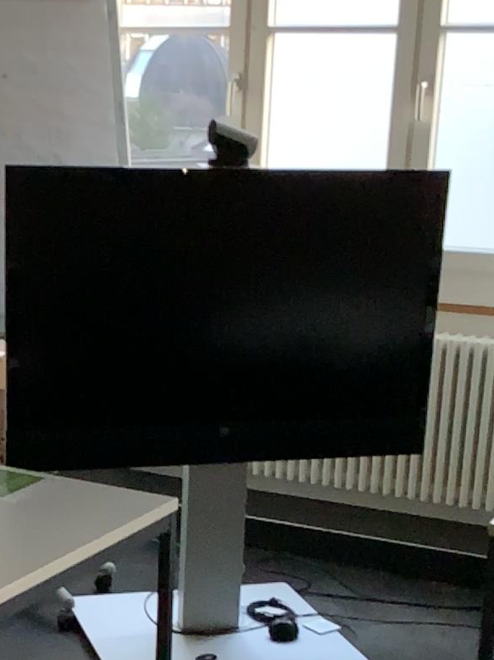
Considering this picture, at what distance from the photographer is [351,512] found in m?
4.83

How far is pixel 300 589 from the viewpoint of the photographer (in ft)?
14.7

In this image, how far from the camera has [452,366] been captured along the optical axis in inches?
188

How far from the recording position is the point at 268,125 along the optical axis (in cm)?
506

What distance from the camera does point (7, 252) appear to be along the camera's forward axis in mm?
3783

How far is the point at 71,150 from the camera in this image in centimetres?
421
